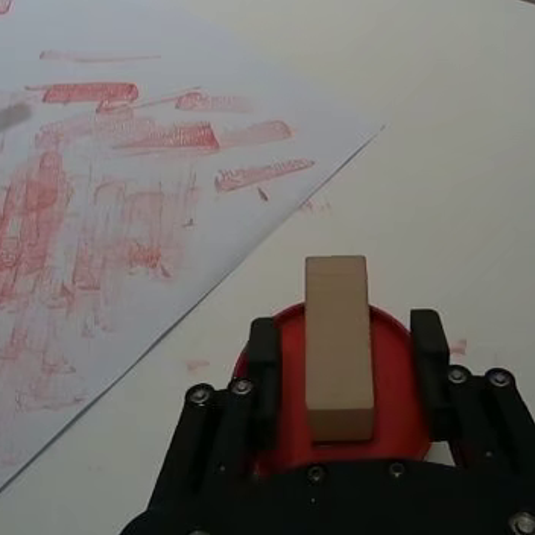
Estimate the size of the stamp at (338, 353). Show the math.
True size ≈ 4.8 cm
Endpoints: (337, 256), (340, 441)
Apparent size = √((340 - 337)² + (441 - 256)²) = 185 px
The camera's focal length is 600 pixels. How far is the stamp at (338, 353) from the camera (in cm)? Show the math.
Depth = focal length × true size / apparent size = 600 × 4.8 / 185 = 15.6 cm
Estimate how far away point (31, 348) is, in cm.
19.8
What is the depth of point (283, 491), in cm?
10.5
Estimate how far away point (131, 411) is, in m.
0.188
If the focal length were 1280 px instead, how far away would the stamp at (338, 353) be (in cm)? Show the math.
Depth = focal length × true size / apparent size = 1280 × 4.8 / 185 = 33.2 cm
